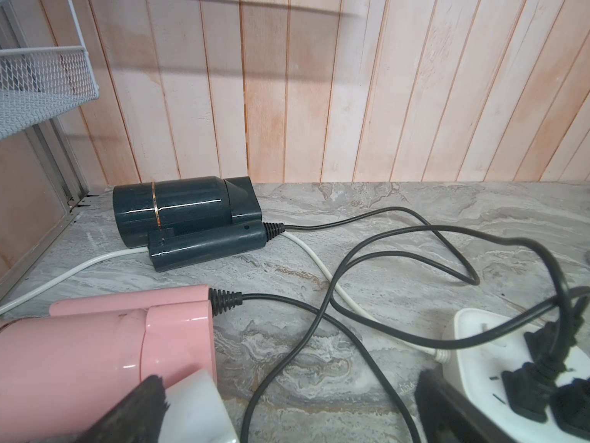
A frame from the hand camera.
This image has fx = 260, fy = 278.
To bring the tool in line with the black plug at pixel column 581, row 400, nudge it right.
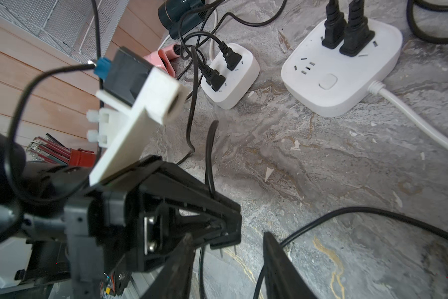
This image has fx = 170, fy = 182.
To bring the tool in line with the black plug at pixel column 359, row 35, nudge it right.
